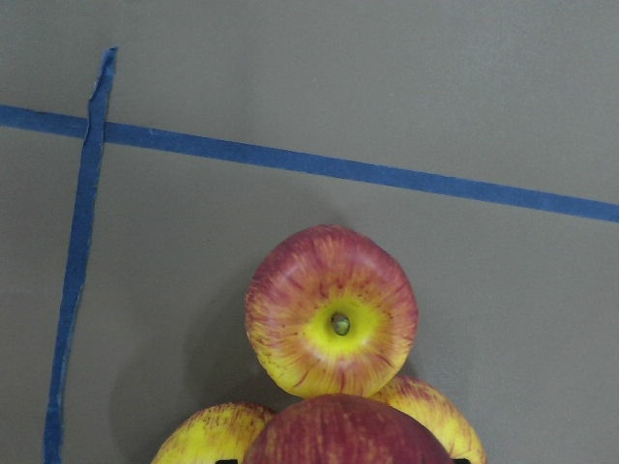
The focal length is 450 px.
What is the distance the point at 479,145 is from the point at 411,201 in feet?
0.146

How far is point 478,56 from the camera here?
222 millimetres

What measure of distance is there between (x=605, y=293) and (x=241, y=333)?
0.192 metres

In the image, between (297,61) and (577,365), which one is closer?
(297,61)

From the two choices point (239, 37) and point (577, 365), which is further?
point (577, 365)

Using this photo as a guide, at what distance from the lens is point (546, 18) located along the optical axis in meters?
0.224

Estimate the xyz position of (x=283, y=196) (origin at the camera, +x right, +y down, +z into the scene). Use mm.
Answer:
(-12, -18, 218)

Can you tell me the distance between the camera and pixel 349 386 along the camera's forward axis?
0.532 feet

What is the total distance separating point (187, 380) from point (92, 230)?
8.5 centimetres

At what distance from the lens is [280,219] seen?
0.716 feet

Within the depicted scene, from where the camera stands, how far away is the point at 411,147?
0.222 m

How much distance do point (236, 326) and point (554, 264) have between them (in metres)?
0.166

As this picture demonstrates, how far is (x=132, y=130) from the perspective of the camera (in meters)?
0.210

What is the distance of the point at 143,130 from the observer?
0.689 ft

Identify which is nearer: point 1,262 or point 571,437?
point 1,262

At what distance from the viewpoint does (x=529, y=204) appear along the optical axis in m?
0.228

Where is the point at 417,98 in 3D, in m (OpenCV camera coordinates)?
(0.053, -0.067, 0.221)
